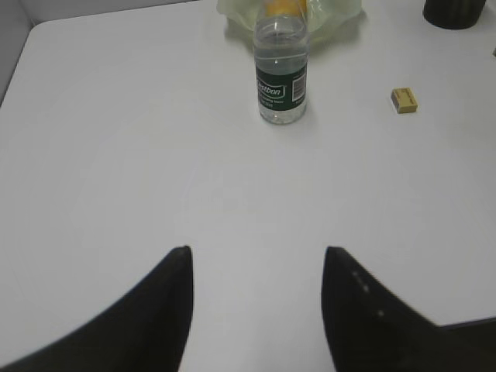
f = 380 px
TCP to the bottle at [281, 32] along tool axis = 30.3 cm
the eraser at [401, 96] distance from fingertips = 41.0 cm
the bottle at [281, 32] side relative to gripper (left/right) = right
